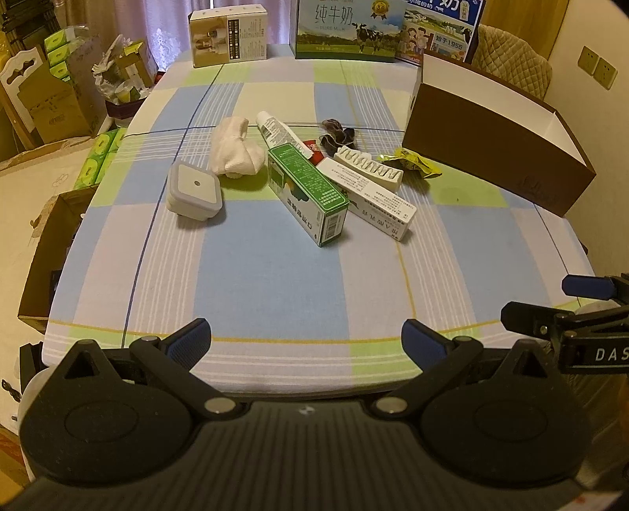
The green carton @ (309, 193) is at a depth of 28.6 cm.
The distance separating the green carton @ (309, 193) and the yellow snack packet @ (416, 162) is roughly 18.4 cm.
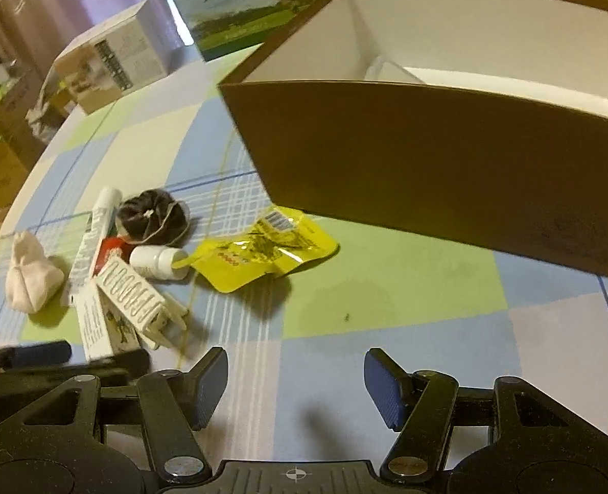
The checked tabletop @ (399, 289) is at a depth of 24.5 cm.
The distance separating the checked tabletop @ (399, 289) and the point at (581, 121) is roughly 15.4 cm.
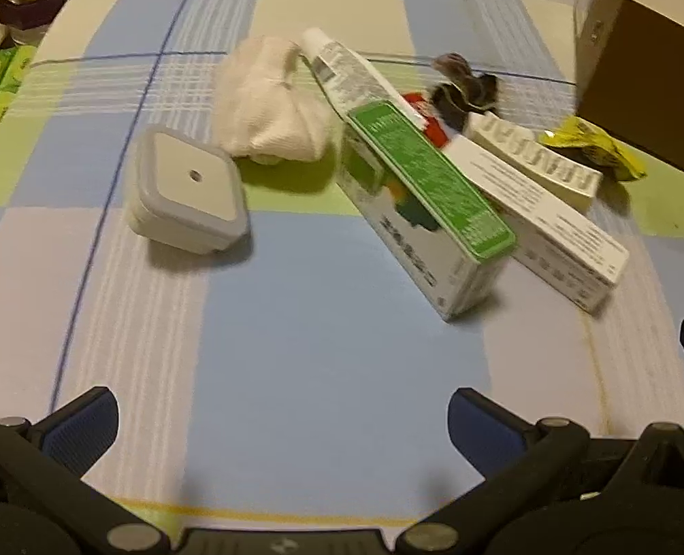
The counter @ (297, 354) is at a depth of 25.2 cm.
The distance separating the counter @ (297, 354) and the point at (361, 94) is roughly 19.6 cm.
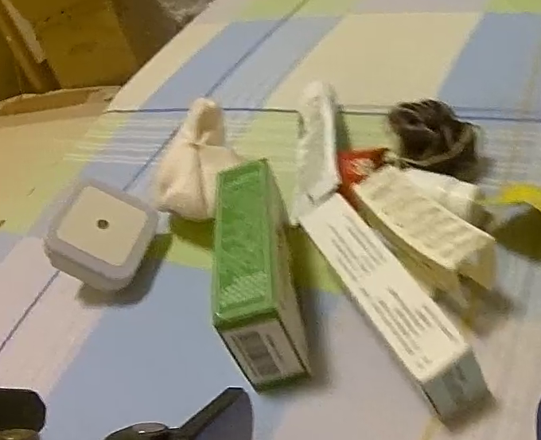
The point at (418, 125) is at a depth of 34.8 cm.
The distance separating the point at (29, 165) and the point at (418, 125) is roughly 108.6 cm.
